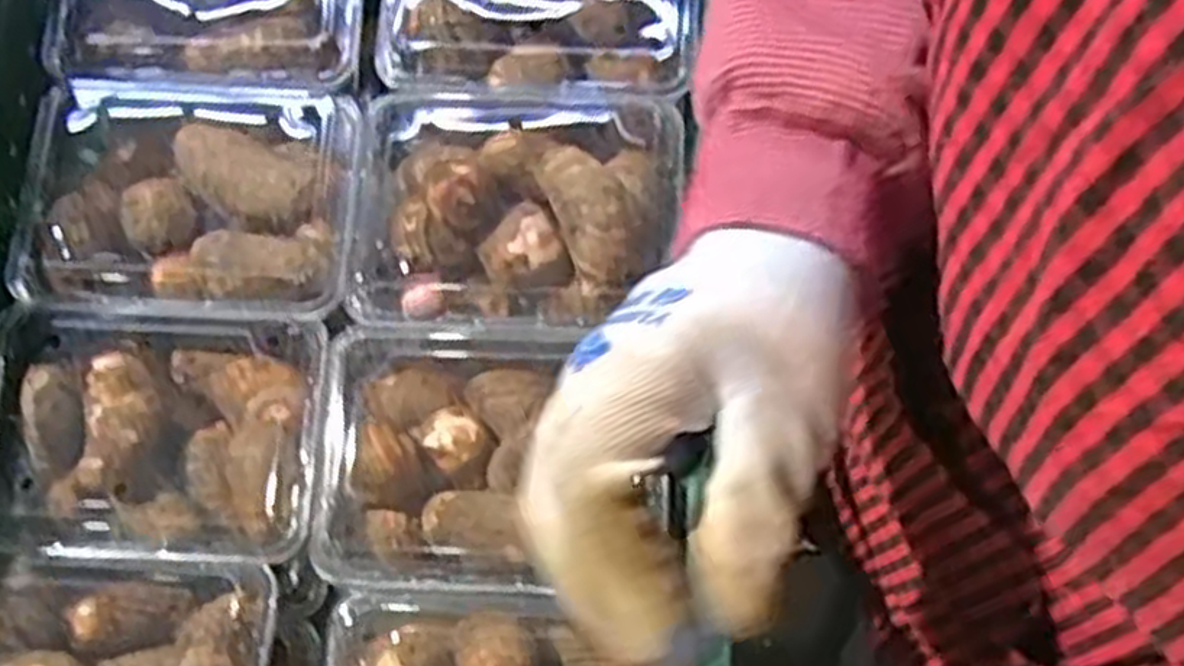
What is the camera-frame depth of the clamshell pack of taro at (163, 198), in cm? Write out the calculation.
Edge pixels: (23, 191), (351, 207)
Real size across the view ≈ 18.1 cm
Size in the image = √((351 - 23)² + (207 - 191)²) = 328 px
Focal length ≈ 1090 px
Depth = focal length × real size / size in the image = 1090 × 18.1 / 328 = 60.1 cm
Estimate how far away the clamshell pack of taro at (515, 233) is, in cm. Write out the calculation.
Edge pixels: (356, 212), (677, 212)
Real size across the view ≈ 17.1 cm
Size in the image = 677 - 356 = 321 px
Depth = focal length × real size / size in the image = 1090 × 17.1 / 321 = 58.1 cm
